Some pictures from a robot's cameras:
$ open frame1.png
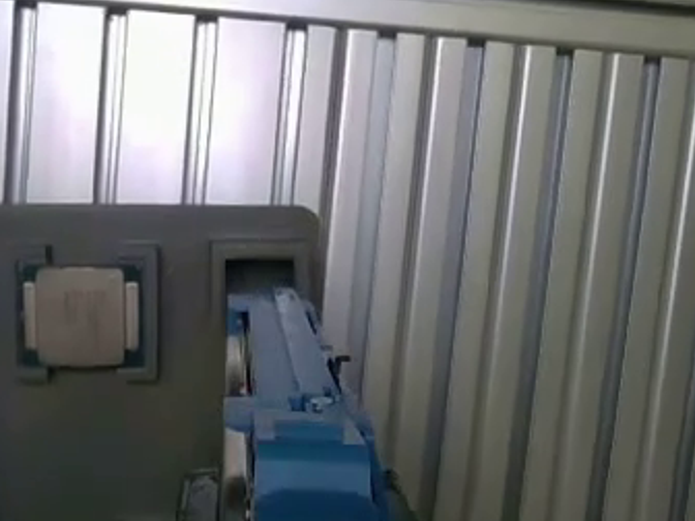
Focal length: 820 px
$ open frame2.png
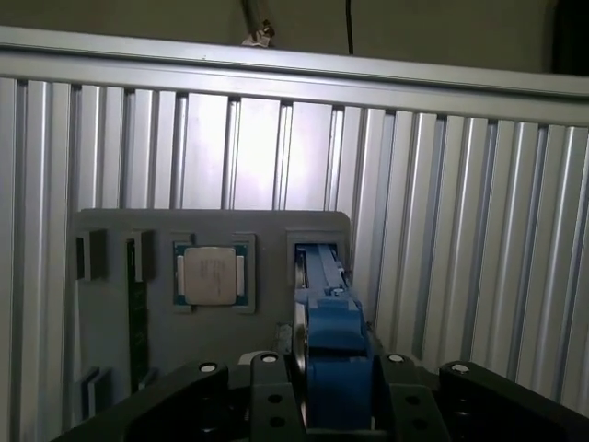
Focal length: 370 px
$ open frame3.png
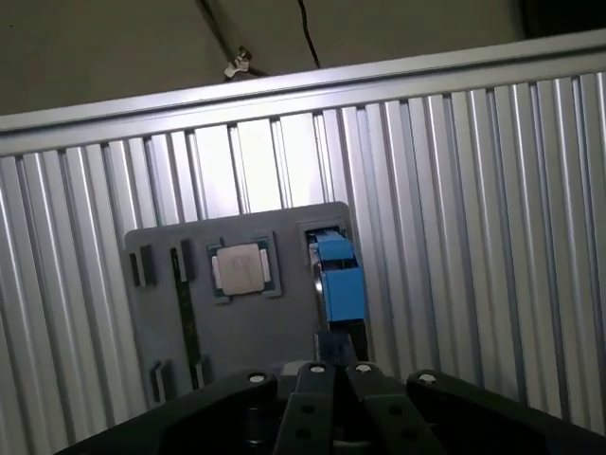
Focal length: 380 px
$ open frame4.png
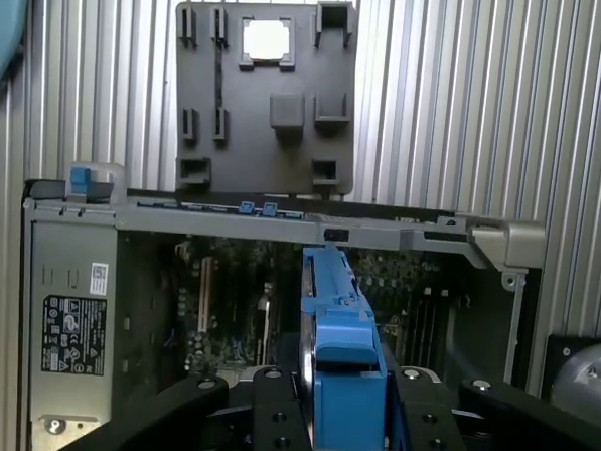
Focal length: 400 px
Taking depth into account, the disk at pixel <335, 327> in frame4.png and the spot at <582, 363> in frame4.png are 51.5 cm apart.
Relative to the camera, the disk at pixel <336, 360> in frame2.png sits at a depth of 12.2 cm.
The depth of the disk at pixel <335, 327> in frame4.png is 12.3 cm.
